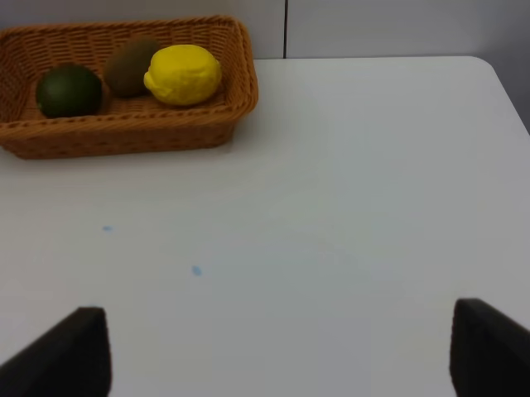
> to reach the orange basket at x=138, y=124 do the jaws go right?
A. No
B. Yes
A
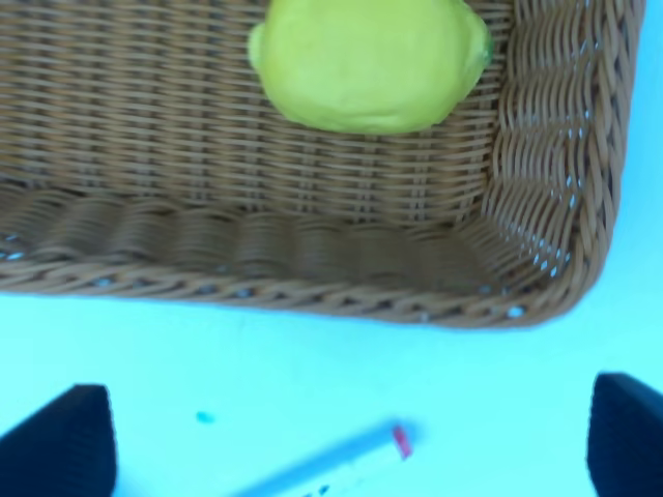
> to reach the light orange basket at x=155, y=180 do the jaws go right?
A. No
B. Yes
A
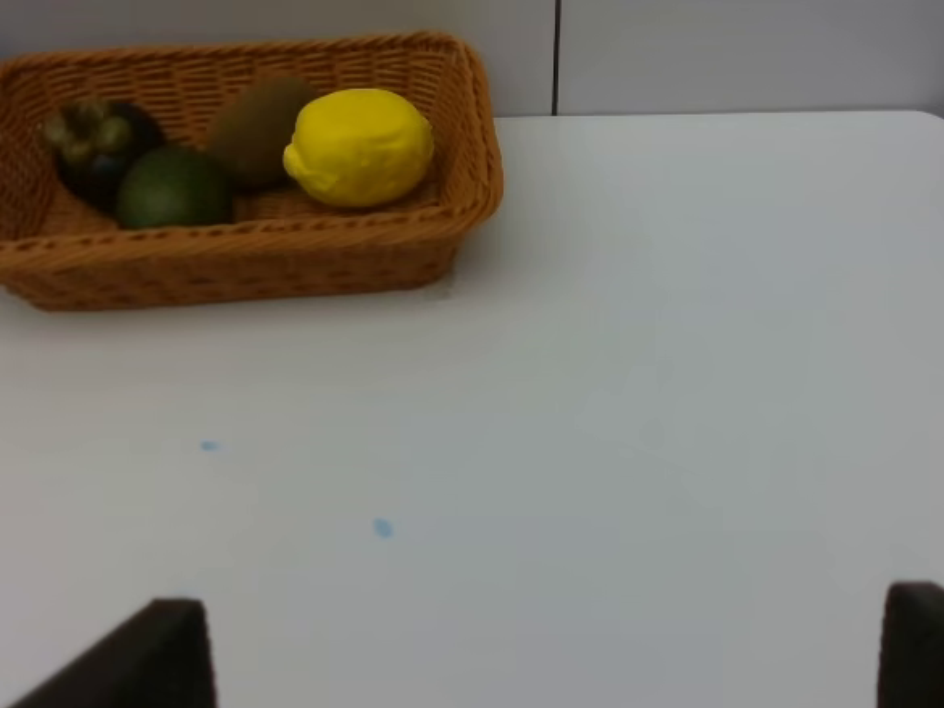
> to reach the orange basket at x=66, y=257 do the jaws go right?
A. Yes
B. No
B
